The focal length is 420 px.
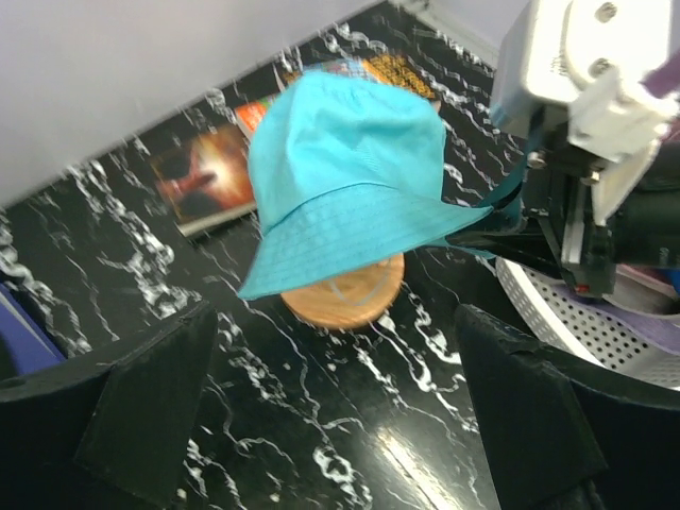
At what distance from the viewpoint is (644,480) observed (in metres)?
0.062

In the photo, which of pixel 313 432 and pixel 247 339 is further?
pixel 247 339

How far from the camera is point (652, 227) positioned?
17.1cm

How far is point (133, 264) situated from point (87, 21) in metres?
0.280

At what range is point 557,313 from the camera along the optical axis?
456 millimetres

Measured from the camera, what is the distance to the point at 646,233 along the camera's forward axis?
0.567 ft

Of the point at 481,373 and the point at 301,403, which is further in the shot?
the point at 301,403

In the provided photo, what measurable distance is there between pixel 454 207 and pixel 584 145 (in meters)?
0.116

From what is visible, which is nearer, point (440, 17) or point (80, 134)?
point (80, 134)

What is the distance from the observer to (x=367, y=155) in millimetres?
266

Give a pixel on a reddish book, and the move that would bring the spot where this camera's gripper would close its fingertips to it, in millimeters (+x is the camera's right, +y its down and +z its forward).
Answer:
[207, 175], offset (-176, -130, 402)

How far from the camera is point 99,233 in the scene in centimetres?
52.6

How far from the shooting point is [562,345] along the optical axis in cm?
39.0

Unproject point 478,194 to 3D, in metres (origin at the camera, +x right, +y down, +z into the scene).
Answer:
(0.183, -0.086, 0.553)

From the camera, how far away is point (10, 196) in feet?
1.775

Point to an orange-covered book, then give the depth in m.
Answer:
(398, 72), 0.594 m

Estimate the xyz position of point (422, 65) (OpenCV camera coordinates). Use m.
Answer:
(0.131, -0.313, 0.666)

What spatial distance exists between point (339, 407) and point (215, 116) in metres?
0.451

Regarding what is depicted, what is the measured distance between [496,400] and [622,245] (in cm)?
11.5
